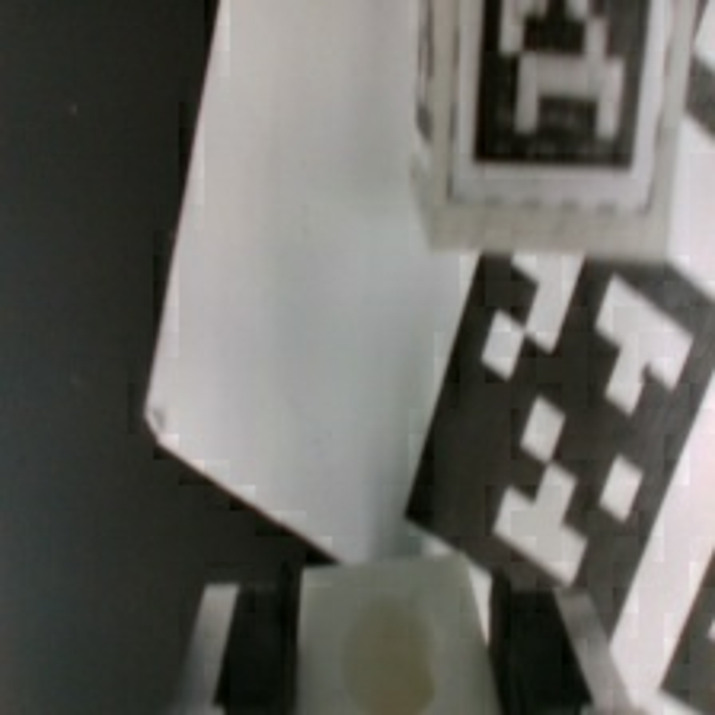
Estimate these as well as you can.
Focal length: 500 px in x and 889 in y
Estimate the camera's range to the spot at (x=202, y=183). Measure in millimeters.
Around 91 mm

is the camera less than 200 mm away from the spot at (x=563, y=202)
Yes

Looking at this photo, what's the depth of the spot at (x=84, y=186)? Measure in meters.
Around 0.091 m

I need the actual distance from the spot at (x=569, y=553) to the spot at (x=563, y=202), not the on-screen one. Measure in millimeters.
Around 58 mm

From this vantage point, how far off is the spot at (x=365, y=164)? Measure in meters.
Around 0.091 m

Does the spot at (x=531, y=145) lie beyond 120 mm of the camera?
No

